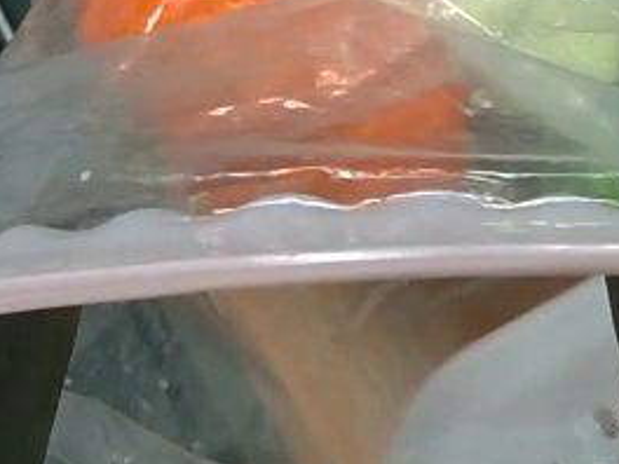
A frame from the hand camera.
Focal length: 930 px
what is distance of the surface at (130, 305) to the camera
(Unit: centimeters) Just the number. 31
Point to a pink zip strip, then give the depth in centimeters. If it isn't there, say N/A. (284, 258), 10 centimeters
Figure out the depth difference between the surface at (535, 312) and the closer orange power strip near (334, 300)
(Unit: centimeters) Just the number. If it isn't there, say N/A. N/A
